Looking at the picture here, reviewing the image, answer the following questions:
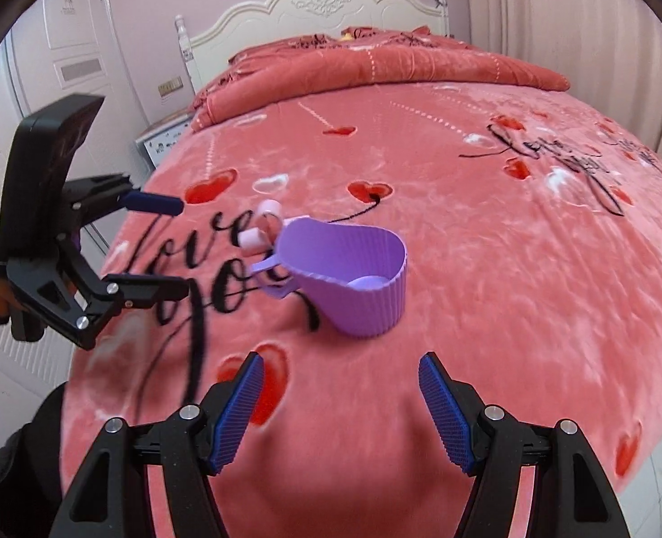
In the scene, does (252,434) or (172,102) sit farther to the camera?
(172,102)

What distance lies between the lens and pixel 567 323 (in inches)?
5.94

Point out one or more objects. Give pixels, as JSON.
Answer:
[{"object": "purple cup", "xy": [352, 278]}]

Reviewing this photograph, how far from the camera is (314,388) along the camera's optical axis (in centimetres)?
15.8

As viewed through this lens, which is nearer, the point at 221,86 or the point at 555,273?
the point at 555,273

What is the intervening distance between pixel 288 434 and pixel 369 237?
0.435 feet

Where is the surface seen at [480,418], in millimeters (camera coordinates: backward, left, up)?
(-68, -46, -45)

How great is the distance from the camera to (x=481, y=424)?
67 millimetres

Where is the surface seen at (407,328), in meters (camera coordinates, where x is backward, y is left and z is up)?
(-0.174, -0.050, -0.038)

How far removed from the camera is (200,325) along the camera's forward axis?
0.20 metres

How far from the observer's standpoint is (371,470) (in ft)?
0.39

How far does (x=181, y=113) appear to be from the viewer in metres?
1.34

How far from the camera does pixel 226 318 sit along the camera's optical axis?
207mm

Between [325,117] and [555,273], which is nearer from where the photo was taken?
[555,273]

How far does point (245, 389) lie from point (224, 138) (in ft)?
1.92

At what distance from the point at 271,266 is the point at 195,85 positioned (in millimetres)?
1933

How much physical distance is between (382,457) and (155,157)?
5.957 ft

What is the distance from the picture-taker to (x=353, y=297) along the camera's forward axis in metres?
0.14
